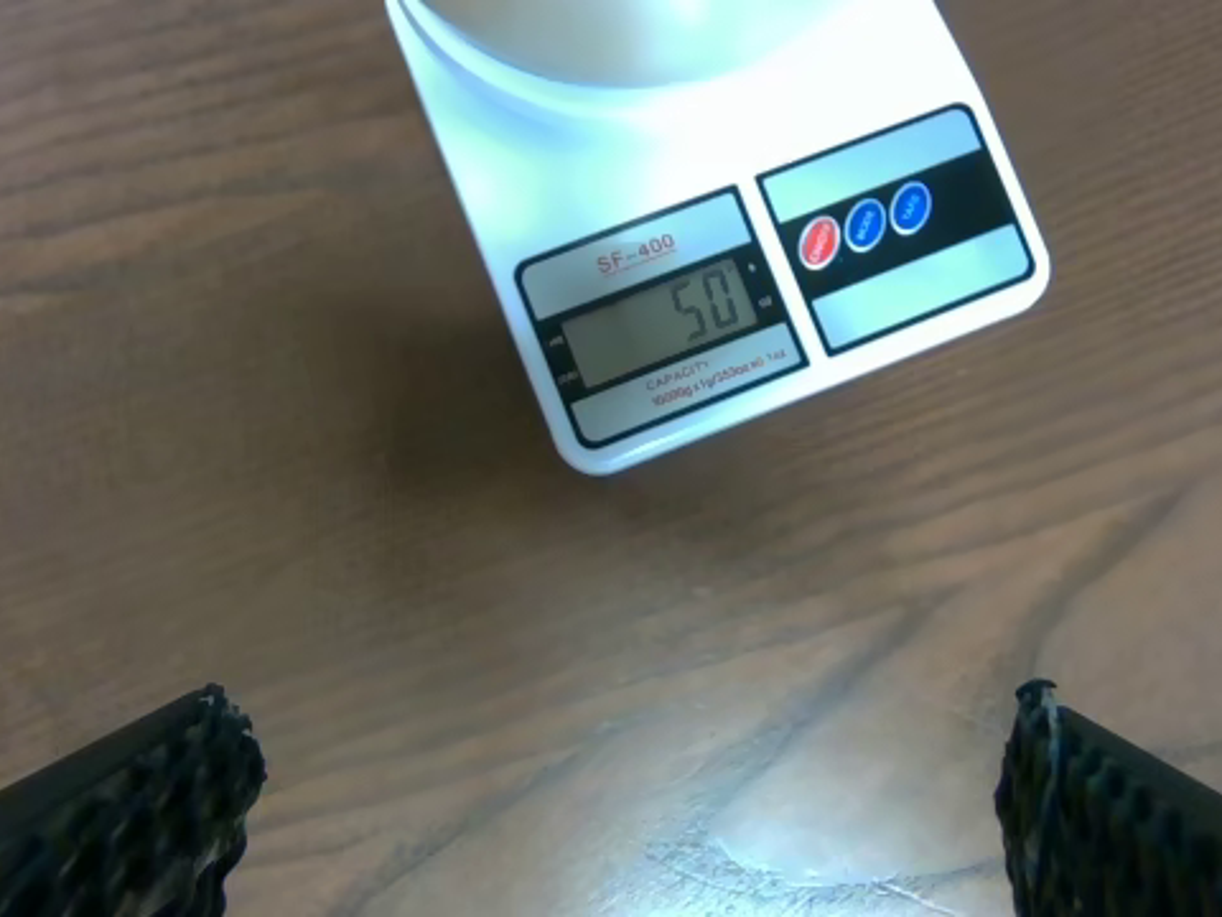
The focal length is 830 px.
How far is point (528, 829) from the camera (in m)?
0.217
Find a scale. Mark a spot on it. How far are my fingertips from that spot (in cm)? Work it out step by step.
Where the fingertips would meet: at (623, 753), depth ≈ 9.5 cm
Scale: at (884, 103), depth ≈ 23.9 cm
Ahead = object depth − fingertip depth = 23.9 − 9.5 = 14.4 cm
Right of the fingertips ≈ 7.4 cm
Down from the fingertips ≈ -13.7 cm
Total distance = √(ahead² + right² + down²) = √(14.4² + 7.4² + (-13.7)²) = 21.2 cm
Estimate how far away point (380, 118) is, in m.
0.251
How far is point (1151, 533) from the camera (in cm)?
23.9
